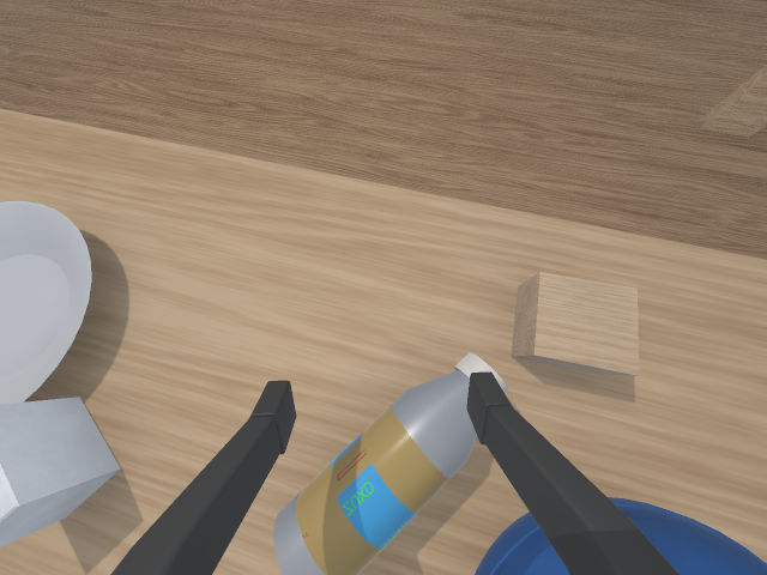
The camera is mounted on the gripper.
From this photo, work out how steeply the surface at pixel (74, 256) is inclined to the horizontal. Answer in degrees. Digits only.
30

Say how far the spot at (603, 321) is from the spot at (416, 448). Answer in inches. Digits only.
5.1

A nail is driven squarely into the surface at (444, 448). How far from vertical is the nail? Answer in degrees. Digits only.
15

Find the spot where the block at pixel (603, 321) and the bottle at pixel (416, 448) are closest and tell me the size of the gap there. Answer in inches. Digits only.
1.0

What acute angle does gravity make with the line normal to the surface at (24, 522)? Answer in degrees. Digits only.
90

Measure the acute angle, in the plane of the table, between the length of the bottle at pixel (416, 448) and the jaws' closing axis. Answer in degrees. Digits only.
39

